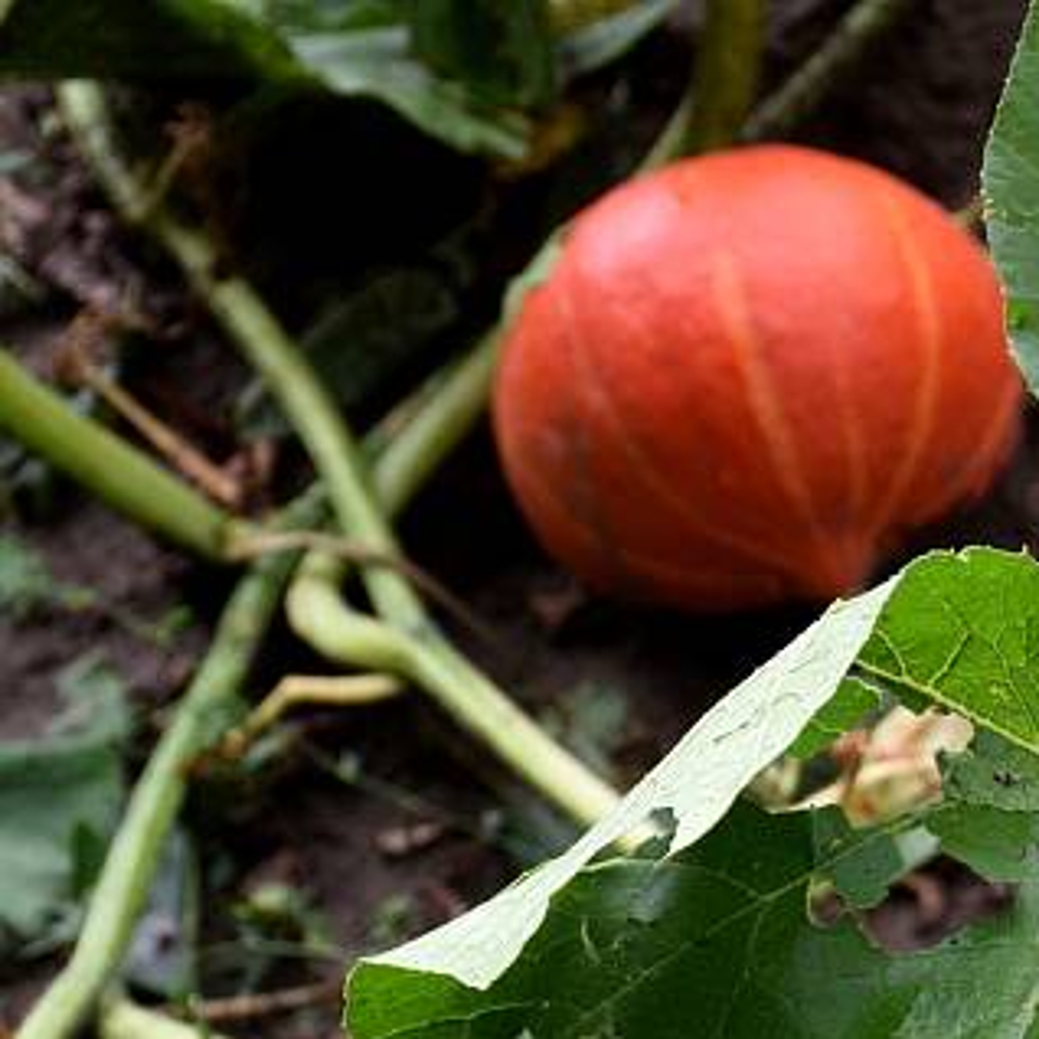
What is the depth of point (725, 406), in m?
1.918
